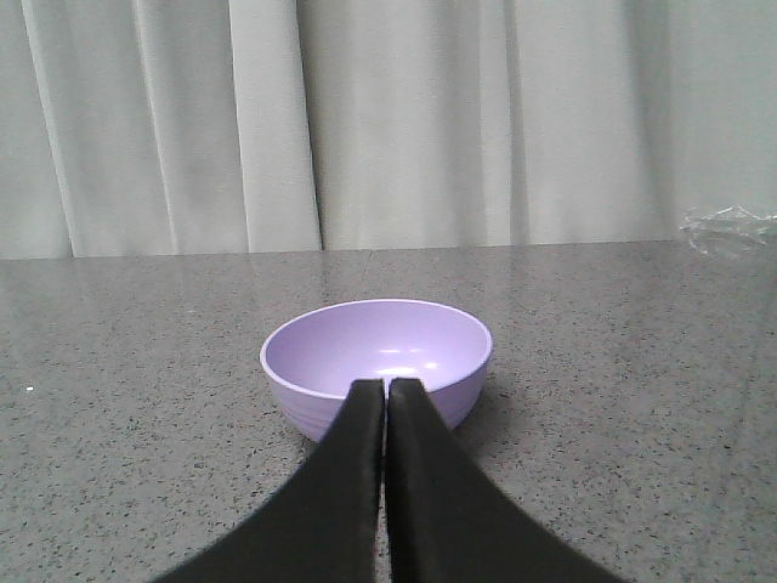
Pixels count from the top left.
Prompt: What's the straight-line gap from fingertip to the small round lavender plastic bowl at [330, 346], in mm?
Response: Distance is 283 mm.

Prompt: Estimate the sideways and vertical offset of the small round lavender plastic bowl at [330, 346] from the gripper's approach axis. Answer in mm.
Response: Move 35 mm left and 119 mm down.

